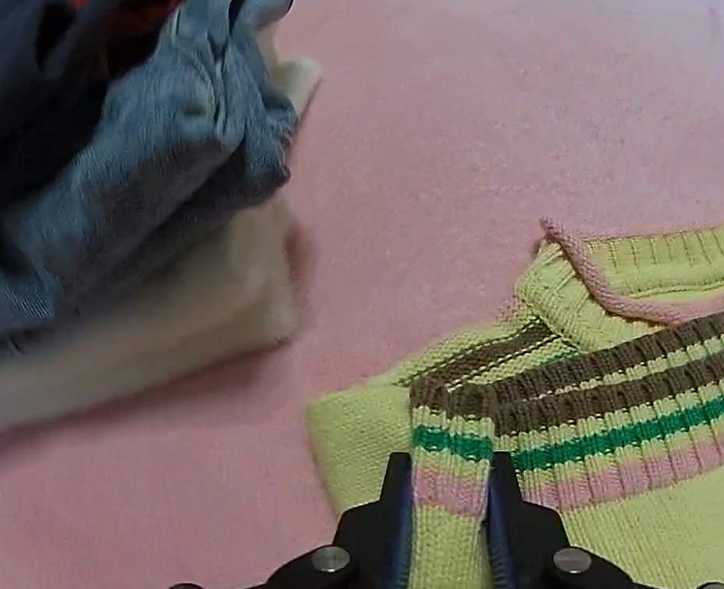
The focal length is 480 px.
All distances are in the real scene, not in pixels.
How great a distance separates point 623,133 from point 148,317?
0.728 ft

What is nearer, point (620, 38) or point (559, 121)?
point (559, 121)

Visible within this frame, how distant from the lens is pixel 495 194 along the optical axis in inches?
7.34

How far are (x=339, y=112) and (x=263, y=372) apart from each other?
0.153 metres

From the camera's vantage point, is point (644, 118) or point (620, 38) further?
point (620, 38)

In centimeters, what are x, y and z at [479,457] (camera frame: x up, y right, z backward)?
(-3.9, 2.8, -10.8)

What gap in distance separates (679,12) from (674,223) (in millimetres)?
355

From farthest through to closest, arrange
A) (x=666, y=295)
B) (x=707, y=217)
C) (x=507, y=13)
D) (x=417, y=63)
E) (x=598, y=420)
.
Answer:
(x=507, y=13) → (x=417, y=63) → (x=707, y=217) → (x=666, y=295) → (x=598, y=420)

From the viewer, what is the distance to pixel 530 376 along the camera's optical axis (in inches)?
5.06

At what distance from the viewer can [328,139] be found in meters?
0.227

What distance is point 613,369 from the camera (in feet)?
0.409

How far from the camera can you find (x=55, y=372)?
134 mm

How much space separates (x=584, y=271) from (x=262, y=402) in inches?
4.40

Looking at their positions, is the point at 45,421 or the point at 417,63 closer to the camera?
the point at 45,421

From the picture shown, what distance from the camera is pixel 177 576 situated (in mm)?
109

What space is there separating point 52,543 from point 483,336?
0.159 m

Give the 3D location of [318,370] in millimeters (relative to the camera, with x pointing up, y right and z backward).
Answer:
(-23, -13, -144)

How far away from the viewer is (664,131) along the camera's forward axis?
0.672ft

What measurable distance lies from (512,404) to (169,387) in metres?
0.108

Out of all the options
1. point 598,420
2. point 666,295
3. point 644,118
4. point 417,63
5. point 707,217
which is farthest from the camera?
point 417,63

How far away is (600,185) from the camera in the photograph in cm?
18.3

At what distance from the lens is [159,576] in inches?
4.32

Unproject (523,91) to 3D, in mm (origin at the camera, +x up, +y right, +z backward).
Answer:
(114, 83, -237)
